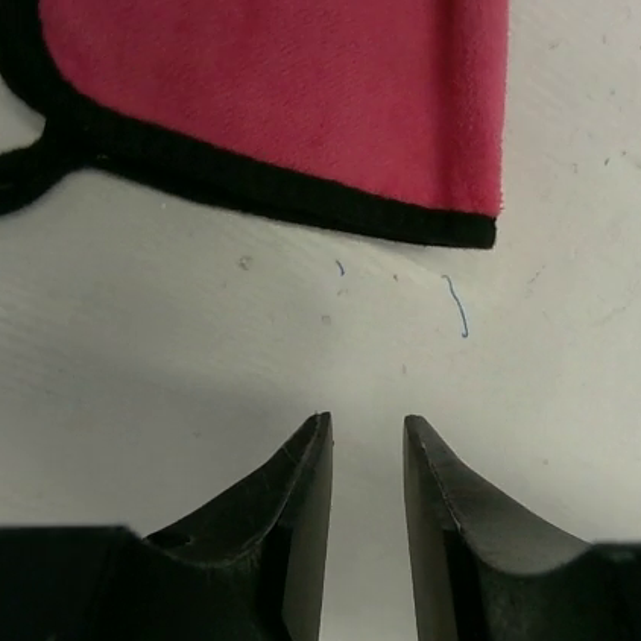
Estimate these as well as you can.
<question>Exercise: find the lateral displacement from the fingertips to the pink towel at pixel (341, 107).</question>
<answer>Left 0.8 cm.</answer>
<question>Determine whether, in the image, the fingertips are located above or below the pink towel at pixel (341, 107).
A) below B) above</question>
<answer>A</answer>
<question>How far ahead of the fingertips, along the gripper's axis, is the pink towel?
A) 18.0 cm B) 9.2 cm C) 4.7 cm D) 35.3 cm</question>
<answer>B</answer>
